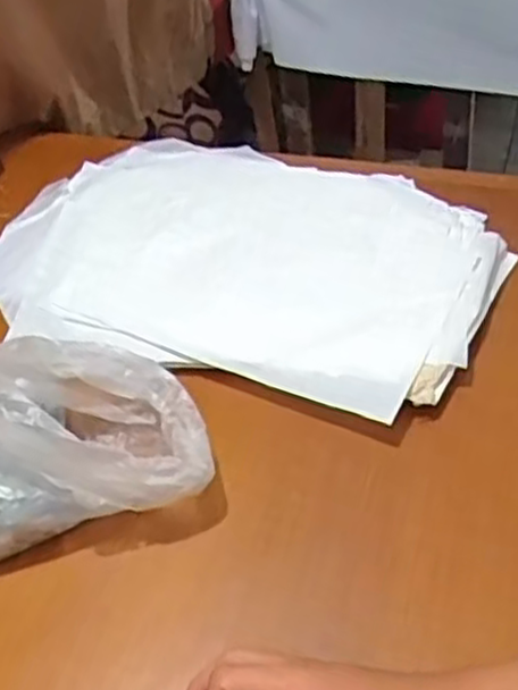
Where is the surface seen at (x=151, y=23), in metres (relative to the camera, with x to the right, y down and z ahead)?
(-0.162, -0.487, 1.250)

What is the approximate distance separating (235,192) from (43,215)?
21.6 centimetres

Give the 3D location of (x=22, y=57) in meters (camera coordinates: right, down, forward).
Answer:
(-0.305, -0.371, 1.064)

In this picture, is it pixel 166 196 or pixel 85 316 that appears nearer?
pixel 85 316

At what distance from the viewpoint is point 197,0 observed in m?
1.312

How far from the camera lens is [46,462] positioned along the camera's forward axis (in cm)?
61.0

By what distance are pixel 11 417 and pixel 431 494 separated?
1.032 ft

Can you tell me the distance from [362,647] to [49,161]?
684 millimetres

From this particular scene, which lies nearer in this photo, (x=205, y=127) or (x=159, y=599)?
(x=159, y=599)

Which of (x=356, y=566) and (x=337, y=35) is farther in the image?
(x=337, y=35)

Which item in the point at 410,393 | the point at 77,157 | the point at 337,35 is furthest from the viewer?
the point at 337,35

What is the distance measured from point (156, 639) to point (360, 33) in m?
0.887

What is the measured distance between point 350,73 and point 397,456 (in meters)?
0.760

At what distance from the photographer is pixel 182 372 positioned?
74.2 cm

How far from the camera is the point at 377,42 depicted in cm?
116.7

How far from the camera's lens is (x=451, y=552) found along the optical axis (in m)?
0.634

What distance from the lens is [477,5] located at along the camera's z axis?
1.024 metres

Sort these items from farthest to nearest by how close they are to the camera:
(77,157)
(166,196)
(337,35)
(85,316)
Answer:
(337,35), (77,157), (166,196), (85,316)

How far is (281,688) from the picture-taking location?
416 mm

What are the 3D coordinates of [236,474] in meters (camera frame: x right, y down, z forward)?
(-0.017, 0.100, 0.668)

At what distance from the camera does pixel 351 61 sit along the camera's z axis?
122.7 cm

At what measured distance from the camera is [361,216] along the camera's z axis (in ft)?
2.858

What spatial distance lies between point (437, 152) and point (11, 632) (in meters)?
1.484
